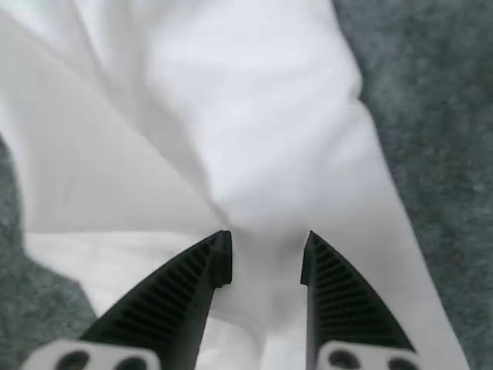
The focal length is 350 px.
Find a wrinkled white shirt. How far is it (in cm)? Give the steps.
Position in the image: (232, 131)
Edge pixels: (18, 185), (394, 185)
Span in pixels = 394 - 18 = 376 px
Physical span: about 13.9 cm
Distance = focal length * physical span / span in pixels = 350 * 13.9 / 376 = 12.9 cm
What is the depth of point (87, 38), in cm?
11.2
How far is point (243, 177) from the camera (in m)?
0.12
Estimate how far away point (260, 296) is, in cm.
14.4
